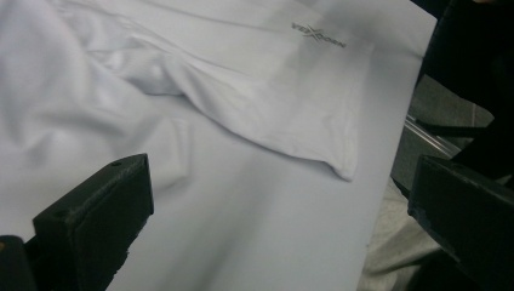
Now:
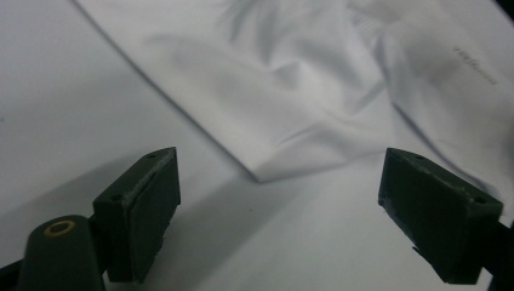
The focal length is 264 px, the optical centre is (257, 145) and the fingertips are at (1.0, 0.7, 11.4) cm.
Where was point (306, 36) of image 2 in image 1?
[45, 109]
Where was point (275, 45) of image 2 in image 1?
[21, 124]
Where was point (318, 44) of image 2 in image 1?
[58, 111]
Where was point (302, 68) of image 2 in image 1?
[55, 137]
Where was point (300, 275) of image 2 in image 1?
out of view
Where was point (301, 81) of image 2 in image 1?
[53, 153]
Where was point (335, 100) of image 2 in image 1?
[103, 153]
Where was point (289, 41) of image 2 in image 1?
[31, 117]
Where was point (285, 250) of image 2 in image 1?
out of view
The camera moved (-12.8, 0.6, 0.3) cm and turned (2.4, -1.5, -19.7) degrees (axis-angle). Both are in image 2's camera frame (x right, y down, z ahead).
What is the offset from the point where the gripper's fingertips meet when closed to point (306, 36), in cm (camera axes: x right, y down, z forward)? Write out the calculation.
Match in image 1: (45, 109)
Lens distortion: small
Without the rotation = (45, 109) rotated by (-2.4, 1.5, 19.7) degrees = (80, 55)
Disparity in x = 80 - 306 = -226 px
Pixels from centre = 80 - 257 = -177 px
Depth = (focal length · move right - pixels from centre · move ahead) / disparity = (264 · (-12.8) - (-177) · 0.3) / (-226) = (-3379.2 - (-53.1)) / (-226) = -3326.1 / (-226) = 14.7 cm
Right of the camera = (x - centre x) · depth / focal length = (306 - 257) · 14.7 / 264 = 2.7 cm
Down from the camera = (y - centre y) · depth / focal length = (36 - 145) · 14.7 / 264 = -6.1 cm
From the fingertips = (right, down, depth) - fingertips = (2.7, -6.1, 14.7) - (1.0, 0.7, 11.4) = (1.7, -6.8, 3.3) cm
Between the fingers? no
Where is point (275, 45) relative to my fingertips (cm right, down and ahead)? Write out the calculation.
Match in image 1: (21, 124)
Lens distortion: small
Without the rotation = (21, 124) rotated by (-2.4, 1.5, 19.7) degrees = (53, 60)
Disparity in x = 53 - 275 = -222 px
Pixels from centre = 53 - 257 = -204 px
Depth = (focal length · move right - pixels from centre · move ahead) / disparity = (264 · (-12.8) - (-204) · 0.3) / (-222) = (-3379.2 - (-61.2)) / (-222) = -3318 / (-222) = 14.9 cm
Right of the camera = (x - centre x) · depth / focal length = (275 - 257) · 14.9 / 264 = 1.0 cm
Down from the camera = (y - centre y) · depth / focal length = (45 - 145) · 14.9 / 264 = -5.6 cm
From the fingertips = (right, down, depth) - fingertips = (1.0, -5.6, 14.9) - (1.0, 0.7, 11.4) = (0.0, -6.3, 3.5) cm
Between the fingers? no
